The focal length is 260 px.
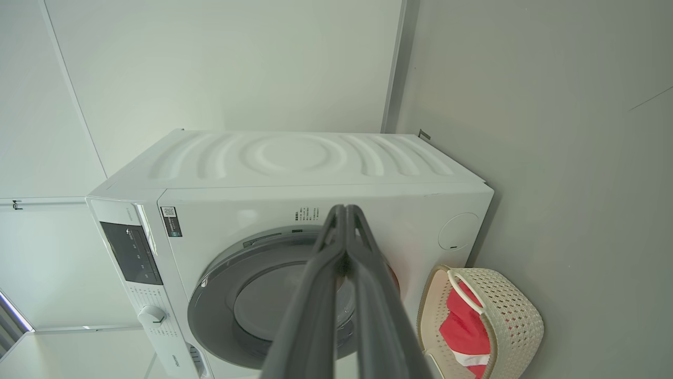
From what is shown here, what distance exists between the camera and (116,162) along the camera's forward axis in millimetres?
918

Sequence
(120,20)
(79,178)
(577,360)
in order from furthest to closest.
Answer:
(79,178) > (120,20) > (577,360)

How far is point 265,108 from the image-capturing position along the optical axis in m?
0.905

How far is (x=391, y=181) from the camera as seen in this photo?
0.500 metres

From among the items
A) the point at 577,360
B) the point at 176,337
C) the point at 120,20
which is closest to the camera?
the point at 577,360

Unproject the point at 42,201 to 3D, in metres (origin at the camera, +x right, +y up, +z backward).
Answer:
(-1.042, -0.054, -0.878)

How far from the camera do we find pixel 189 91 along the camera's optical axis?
2.743ft

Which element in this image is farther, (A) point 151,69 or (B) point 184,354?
(A) point 151,69

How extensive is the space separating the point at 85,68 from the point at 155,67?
0.206 m

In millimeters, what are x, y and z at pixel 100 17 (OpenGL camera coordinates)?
(-659, 477, -696)

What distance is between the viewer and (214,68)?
809 millimetres

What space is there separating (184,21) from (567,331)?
1.132 meters

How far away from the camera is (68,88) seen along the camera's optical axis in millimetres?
763

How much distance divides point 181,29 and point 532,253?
1044mm

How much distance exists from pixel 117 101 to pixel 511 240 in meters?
1.168

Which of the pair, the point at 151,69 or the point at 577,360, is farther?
the point at 151,69

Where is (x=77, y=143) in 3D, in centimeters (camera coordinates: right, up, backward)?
(-85.7, 14.3, -83.5)

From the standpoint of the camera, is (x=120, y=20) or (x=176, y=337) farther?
(x=120, y=20)

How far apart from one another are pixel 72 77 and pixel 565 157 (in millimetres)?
1272

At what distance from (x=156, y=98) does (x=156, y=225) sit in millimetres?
607

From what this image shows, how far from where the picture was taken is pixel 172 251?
454mm

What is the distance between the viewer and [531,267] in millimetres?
480

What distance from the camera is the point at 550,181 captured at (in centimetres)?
45.3
